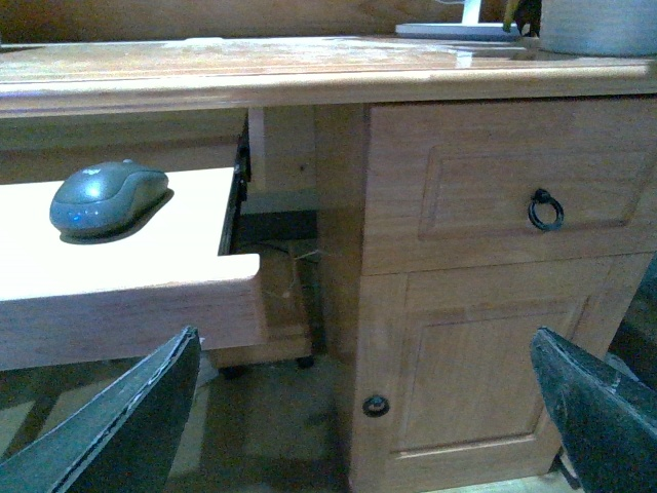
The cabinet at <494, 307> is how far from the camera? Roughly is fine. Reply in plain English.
It's 56 centimeters away.
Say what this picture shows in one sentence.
A wooden desk with a computer mouse on its pull-out tray and a cabinet on the right, seen between two dark gripper fingers.
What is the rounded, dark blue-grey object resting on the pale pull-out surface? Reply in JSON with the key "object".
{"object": "computer mouse"}
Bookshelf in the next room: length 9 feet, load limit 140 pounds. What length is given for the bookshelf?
The bookshelf's length is given as 9 feet.
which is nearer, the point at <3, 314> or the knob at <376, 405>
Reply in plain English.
The nearer one is the point at <3, 314>.
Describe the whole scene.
A light wooden desk fills most of the view, with a computer mouse sitting on a pull-out tray at the left and a drawer and door with dark metal hardware at the right. Parts of a few objects can be seen on the desktop at the top right. Two dark gripper fingers reach in from the lower left and lower right.
